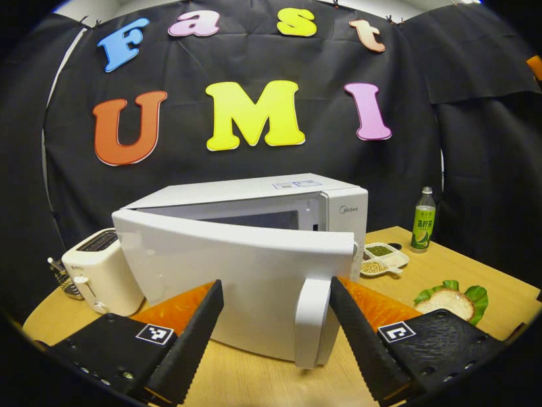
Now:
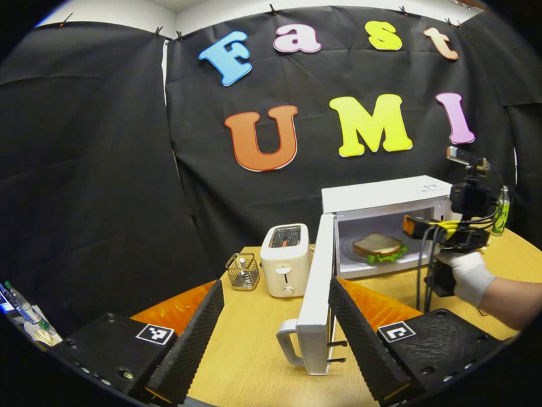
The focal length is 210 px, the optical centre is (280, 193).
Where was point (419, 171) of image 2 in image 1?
[309, 170]
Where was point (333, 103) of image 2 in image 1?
[210, 89]
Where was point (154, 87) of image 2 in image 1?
[50, 74]
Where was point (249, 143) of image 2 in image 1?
[110, 134]
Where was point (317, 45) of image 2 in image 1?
[214, 29]
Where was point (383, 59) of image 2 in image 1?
[287, 45]
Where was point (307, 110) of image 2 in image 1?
[179, 96]
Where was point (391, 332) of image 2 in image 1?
on the gripper
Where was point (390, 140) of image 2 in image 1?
[275, 133]
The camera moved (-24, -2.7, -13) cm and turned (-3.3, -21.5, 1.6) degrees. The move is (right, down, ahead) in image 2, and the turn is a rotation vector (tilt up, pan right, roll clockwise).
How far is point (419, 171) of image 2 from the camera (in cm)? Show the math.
In image 1: (309, 170)
Lens distortion: too large to triangulate
Depth ≈ 78.4 cm
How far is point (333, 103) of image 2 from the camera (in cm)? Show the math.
In image 1: (210, 89)
Lens distortion: too large to triangulate
Depth ≈ 78.7 cm
